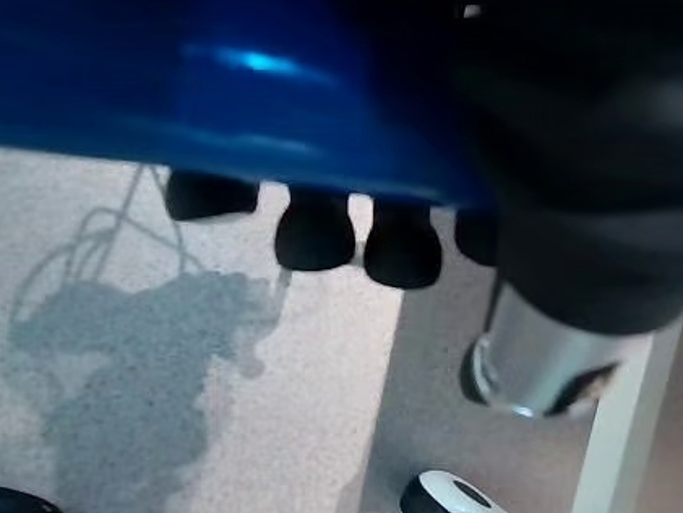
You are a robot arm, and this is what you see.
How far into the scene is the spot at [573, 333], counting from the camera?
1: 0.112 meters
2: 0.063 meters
2
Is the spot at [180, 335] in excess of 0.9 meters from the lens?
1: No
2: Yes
1
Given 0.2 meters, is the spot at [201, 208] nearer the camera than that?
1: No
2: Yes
2
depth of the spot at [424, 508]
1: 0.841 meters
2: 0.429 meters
2
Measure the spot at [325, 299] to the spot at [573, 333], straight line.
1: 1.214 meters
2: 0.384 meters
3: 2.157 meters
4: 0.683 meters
2
